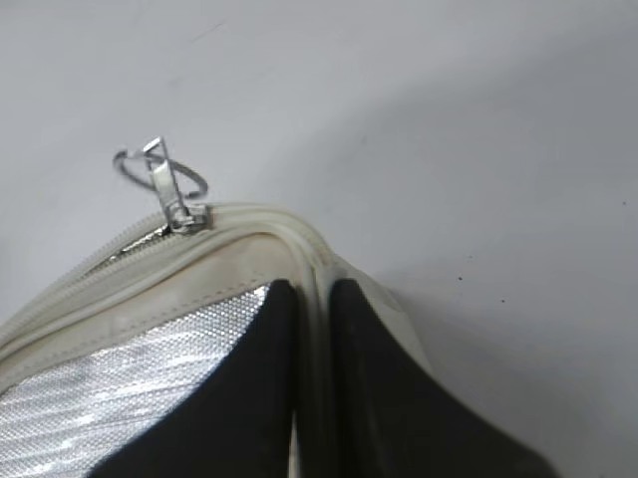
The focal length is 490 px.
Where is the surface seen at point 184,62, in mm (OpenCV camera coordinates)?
(-88, -103, 318)

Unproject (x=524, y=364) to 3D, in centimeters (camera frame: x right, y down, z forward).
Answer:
(8.7, 6.2, 21.1)

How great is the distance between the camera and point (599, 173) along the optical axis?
0.716 ft

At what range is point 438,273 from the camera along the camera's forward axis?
9.15 inches

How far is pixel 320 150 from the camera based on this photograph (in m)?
0.269

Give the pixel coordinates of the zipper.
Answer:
(309, 264)

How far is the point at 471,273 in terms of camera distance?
22.7 centimetres

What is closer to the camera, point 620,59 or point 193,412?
point 193,412

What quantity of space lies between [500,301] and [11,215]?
322mm

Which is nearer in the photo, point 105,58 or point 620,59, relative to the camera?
point 620,59

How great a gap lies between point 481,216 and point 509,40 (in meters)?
0.091

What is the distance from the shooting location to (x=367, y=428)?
64mm

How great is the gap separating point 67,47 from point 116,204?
0.139 meters

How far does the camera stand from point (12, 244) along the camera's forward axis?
33.6 cm

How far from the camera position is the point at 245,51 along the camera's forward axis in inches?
11.90

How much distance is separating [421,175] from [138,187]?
176mm

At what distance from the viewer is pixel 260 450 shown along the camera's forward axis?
59 millimetres

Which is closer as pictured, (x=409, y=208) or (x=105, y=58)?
(x=409, y=208)
